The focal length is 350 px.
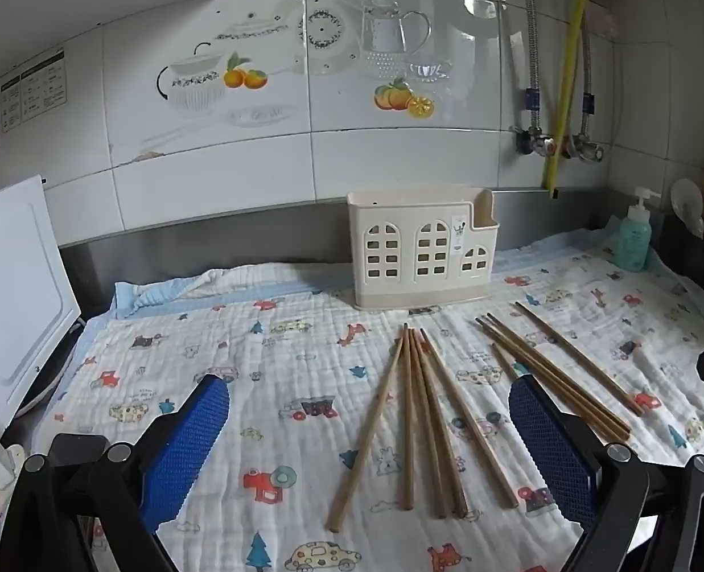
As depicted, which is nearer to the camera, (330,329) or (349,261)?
(330,329)

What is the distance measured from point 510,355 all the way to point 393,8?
0.53 m

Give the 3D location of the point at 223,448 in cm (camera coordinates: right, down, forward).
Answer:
(-11.4, 14.3, 27.0)

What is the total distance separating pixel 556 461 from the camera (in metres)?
0.07

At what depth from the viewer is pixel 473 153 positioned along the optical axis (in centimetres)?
55.5

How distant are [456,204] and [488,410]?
23.5 cm

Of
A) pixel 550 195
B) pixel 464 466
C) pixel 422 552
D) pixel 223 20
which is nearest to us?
pixel 422 552

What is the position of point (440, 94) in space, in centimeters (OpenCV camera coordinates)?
(14.2, -31.1, 49.6)

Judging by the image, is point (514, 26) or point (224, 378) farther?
point (514, 26)

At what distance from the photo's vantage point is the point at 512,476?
22.7 centimetres

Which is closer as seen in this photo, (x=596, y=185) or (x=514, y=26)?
(x=514, y=26)

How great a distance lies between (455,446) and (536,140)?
20.16 inches

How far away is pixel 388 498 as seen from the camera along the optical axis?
0.23 meters

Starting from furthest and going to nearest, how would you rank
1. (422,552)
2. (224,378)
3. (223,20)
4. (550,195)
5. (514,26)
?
1. (550,195)
2. (514,26)
3. (223,20)
4. (224,378)
5. (422,552)

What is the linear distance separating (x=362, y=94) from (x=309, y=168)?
0.14 metres

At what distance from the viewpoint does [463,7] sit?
0.42 m

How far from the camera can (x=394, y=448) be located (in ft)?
0.89

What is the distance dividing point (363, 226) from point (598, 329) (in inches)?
13.25

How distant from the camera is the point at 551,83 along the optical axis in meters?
0.51

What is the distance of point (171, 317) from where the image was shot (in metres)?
0.46

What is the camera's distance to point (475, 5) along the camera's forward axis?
1.393ft

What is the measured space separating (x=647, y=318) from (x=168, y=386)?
2.084 ft

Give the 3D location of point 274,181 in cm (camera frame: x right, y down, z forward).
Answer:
(-12.2, -16.0, 51.7)
